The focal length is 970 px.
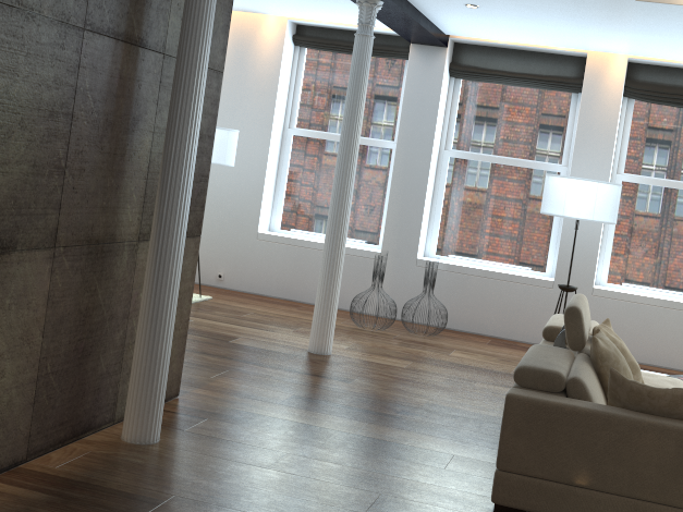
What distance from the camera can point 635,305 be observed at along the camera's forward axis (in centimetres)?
946

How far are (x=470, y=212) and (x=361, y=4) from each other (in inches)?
128

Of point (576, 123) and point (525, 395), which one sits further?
point (576, 123)

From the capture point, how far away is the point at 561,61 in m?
9.81

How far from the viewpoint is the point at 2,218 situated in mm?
4125

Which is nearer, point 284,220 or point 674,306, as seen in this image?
point 674,306

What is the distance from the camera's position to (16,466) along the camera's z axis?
457 cm

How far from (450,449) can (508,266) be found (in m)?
4.70

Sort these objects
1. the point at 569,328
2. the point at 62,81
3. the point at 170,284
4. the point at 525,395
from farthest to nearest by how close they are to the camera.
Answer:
the point at 569,328
the point at 170,284
the point at 525,395
the point at 62,81

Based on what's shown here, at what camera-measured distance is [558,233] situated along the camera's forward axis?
32.7 ft

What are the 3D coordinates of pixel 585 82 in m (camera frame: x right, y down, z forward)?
(2.45, -1.74, 9.48)

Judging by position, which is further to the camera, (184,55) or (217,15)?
(217,15)

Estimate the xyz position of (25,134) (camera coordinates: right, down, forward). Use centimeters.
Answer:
(-133, -52, 416)

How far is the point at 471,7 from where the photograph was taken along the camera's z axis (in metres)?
7.84

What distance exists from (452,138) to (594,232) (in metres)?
1.84

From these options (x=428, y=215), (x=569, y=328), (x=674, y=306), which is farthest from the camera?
(x=428, y=215)

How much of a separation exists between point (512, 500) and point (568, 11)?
4.24 meters

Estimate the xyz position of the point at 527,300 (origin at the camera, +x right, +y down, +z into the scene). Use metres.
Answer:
(1.90, 0.45, 9.78)

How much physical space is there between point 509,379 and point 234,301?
329 centimetres

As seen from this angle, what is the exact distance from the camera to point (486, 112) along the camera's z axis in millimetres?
10161

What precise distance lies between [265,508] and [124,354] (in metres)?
1.37

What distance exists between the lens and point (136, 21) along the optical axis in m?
4.84

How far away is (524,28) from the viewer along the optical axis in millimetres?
8555
